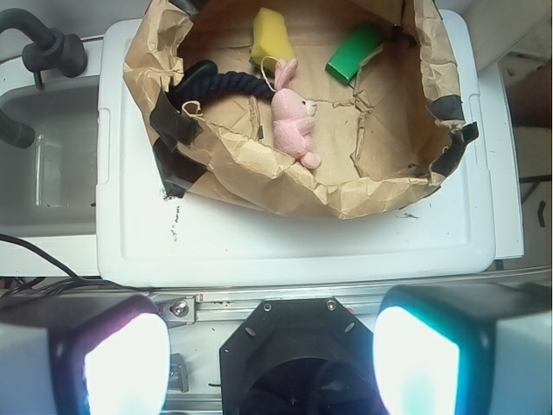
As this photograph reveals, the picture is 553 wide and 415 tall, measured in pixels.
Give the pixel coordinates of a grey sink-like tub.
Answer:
(51, 164)

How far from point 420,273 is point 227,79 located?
27.0 centimetres

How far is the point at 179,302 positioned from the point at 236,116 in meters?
0.196

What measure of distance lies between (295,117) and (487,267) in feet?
0.824

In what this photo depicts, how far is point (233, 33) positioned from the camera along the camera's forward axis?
294 mm

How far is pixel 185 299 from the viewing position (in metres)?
0.284

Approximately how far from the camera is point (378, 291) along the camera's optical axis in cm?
28.0

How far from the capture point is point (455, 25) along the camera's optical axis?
293 millimetres

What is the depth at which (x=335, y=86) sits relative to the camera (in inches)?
11.56

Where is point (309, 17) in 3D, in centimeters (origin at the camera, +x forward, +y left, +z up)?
(29.0, -5.0, 20.5)

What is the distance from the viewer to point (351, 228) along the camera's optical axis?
0.281 m

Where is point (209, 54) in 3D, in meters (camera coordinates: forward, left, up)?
(0.294, 0.056, 0.166)

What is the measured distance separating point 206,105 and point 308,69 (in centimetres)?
11.3

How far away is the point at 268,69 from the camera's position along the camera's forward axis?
11.26 inches

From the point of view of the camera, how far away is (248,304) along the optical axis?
284 millimetres
